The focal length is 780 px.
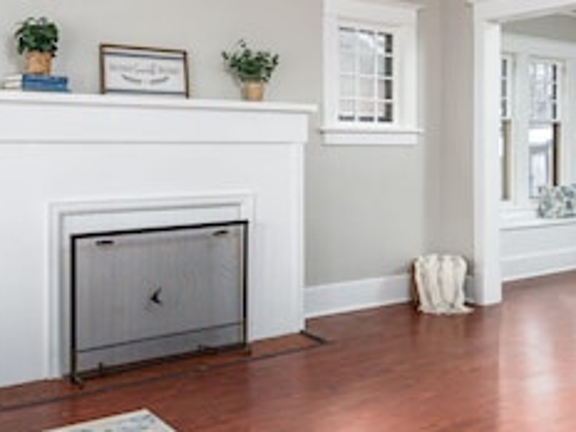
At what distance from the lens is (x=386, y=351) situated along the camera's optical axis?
15.3ft

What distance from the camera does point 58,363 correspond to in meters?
4.37

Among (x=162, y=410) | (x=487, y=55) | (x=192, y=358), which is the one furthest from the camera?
(x=487, y=55)

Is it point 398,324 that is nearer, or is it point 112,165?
point 112,165

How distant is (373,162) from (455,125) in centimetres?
76

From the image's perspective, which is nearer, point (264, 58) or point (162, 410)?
point (162, 410)

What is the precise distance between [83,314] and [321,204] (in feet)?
6.36

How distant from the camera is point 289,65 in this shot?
17.5 ft

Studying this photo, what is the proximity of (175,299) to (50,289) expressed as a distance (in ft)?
2.09

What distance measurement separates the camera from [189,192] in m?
4.68

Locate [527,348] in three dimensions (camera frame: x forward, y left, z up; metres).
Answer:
(4.63, -1.44, -0.78)

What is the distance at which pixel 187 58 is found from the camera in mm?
4925

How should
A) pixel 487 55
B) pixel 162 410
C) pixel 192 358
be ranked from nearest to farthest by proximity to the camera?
1. pixel 162 410
2. pixel 192 358
3. pixel 487 55

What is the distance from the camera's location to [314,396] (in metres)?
3.92

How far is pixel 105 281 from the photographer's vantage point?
429 cm

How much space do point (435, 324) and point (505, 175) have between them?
2.73 m

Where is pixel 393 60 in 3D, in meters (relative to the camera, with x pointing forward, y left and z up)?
(5.97, -0.83, 1.22)

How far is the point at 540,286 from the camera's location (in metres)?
6.52

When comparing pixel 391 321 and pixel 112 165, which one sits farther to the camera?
pixel 391 321

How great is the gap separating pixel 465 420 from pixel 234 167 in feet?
6.85

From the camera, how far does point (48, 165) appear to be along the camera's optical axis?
4.25m

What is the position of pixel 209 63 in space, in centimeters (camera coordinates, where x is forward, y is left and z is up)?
(502, 48, 98)

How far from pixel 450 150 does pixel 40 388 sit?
3378mm
